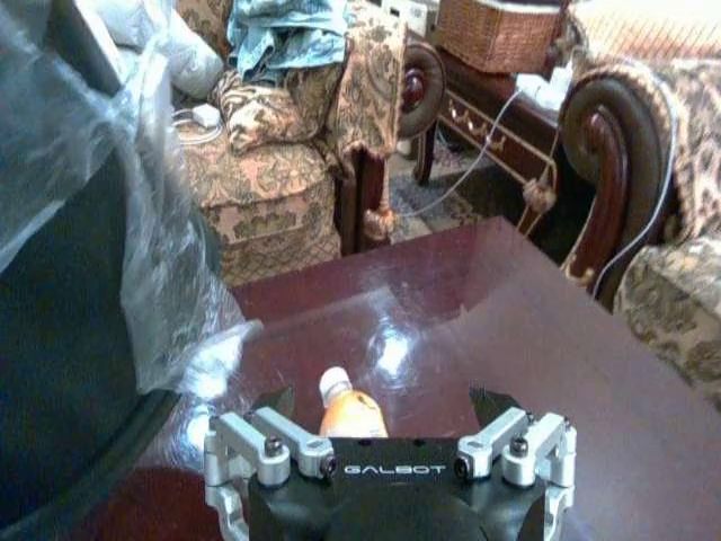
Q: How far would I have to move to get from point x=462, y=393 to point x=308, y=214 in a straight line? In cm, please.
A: 57.1
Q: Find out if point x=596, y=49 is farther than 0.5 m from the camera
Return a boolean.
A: true
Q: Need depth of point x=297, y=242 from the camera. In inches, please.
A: 36.3
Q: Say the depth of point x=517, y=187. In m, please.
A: 1.270
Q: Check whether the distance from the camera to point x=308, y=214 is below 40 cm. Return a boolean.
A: false
